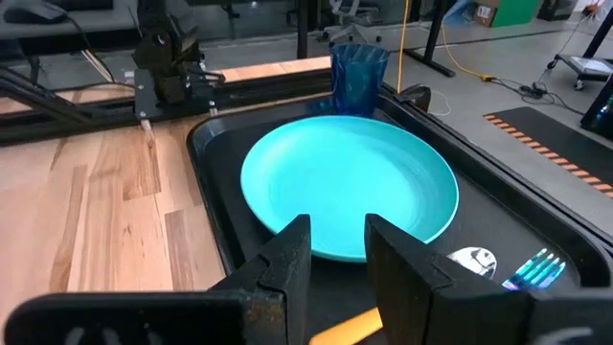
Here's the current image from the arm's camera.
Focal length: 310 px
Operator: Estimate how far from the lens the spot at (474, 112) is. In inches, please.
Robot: 98.6 in from the camera.
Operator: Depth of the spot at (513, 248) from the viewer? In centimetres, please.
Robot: 33.7 cm.
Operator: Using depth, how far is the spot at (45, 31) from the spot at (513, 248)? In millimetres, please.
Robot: Somewhere around 943 mm.
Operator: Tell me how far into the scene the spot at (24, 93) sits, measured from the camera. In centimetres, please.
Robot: Estimated at 41.1 cm.
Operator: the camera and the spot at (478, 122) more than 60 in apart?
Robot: Yes.
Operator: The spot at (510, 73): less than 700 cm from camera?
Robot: Yes.
